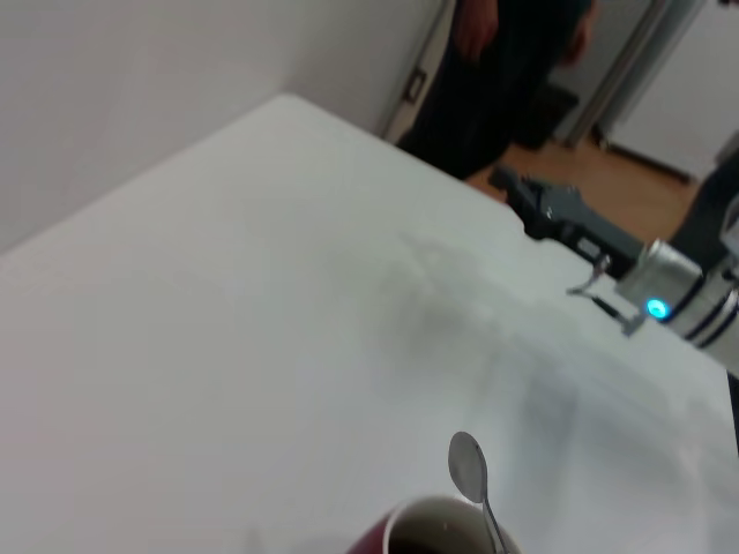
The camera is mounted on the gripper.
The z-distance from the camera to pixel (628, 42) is 303 centimeters.
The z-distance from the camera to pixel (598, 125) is 341 centimeters.
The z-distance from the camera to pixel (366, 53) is 111 centimeters.
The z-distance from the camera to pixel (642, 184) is 345 centimeters.
